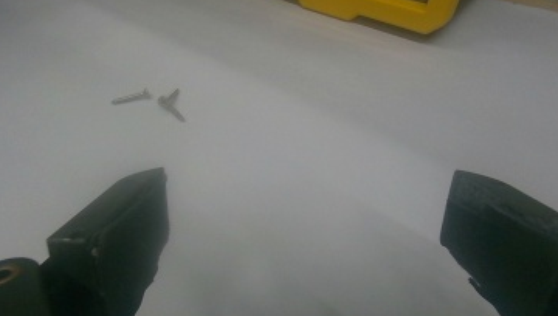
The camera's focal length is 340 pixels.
Question: How far off is the spot at x=151, y=152 from whoever took this picture? In cm, please.
Answer: 19.0 centimetres

Question: Estimate depth: the spot at x=192, y=78. In cm, please.
Answer: 24.0 centimetres

Question: i need the depth for the spot at x=467, y=6
In cm, please.
Answer: 32.0 centimetres

Question: What's the distance to the spot at x=484, y=304 from the camera position? In cm, please.
Answer: 13.3 centimetres

Question: Identify whichever of the spot at x=225, y=225 and the spot at x=129, y=203 lies farther from the camera.
Answer: The spot at x=225, y=225

